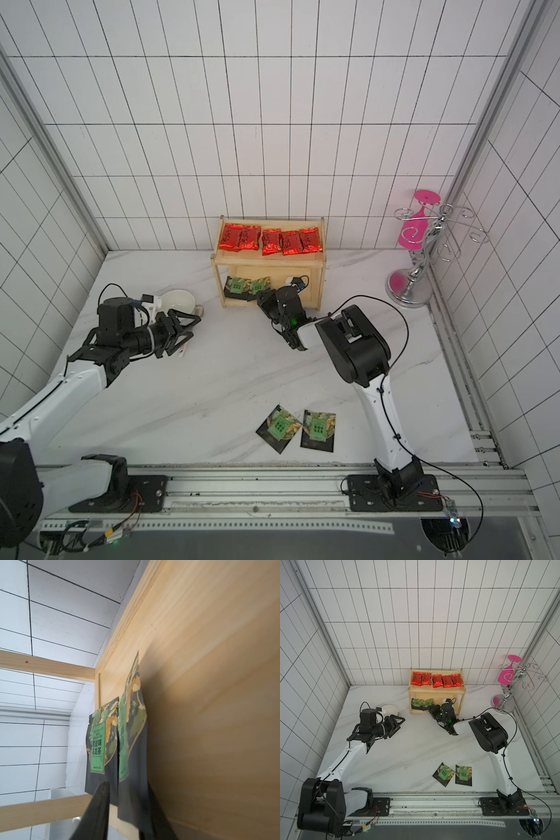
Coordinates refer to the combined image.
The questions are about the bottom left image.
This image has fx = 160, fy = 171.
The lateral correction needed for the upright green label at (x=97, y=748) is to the left.
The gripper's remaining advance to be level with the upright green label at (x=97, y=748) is 7 centimeters.
